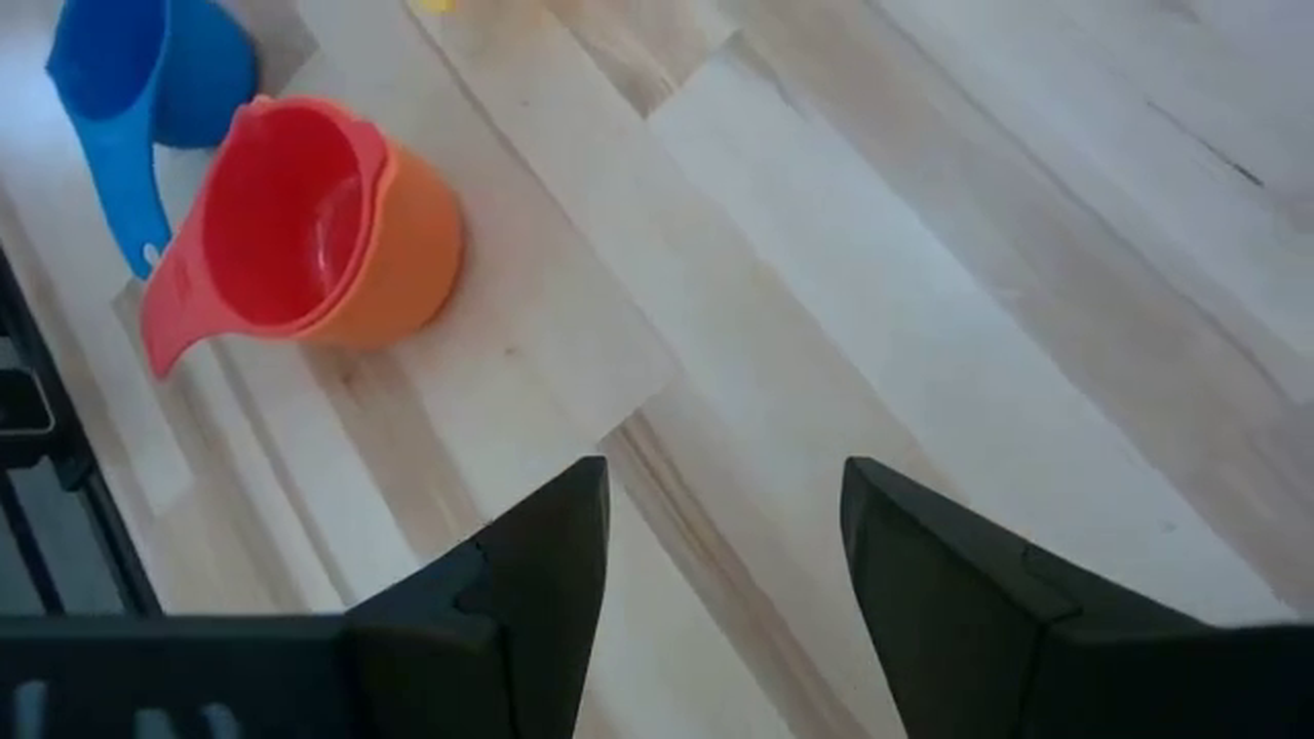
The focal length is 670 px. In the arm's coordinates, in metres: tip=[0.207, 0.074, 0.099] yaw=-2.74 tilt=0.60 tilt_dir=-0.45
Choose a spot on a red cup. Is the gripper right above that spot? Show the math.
Red cup: at (298, 214)
Going straight down, the gripper lands at: (845, 461)
Offset right in the image ≈ -0.205 m
Offset up in the image ≈ 0.095 m
Image right, in the arm's axes = (cos(yaw), sin(yaw)) = (cos(-2.74), sin(-2.74)) = (-0.920, -0.391)
Image up, in the arm's axes = (-sin(yaw), cos(yaw)) = (0.391, -0.920)
Move = offset right · image right + offset up · image up = -0.205 · (-0.920, -0.391) + 0.095 · (0.391, -0.920) = (0.226, -0.007) m
Goal = tip + move = (0.207, 0.074) + (0.226, -0.007) = (0.433, 0.067) m
Length of the move = √(0.226² + (-0.007)²) = 0.226 m
Lined up (within 0.02 m)? 0.226 ≥ 0.02, so no
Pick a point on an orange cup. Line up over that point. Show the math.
Orange cup: at (401, 255)
Going straight down, the gripper lands at: (845, 461)
Offset right in the image ≈ -0.143 m
Offset up in the image ≈ 0.070 m
Image right, in the arm's axes = (cos(yaw), sin(yaw)) = (cos(-2.74), sin(-2.74)) = (-0.920, -0.391)
Image up, in the arm's axes = (-sin(yaw), cos(yaw)) = (0.391, -0.920)
Move = offset right · image right + offset up · image up = -0.143 · (-0.920, -0.391) + 0.070 · (0.391, -0.920) = (0.159, -0.008) m
Goal = tip + move = (0.207, 0.074) + (0.159, -0.008) = (0.366, 0.066) m
Length of the move = √(0.159² + (-0.008)²) = 0.159 m
Already lined up (within 0.02 m)? 0.159 ≥ 0.02, so no
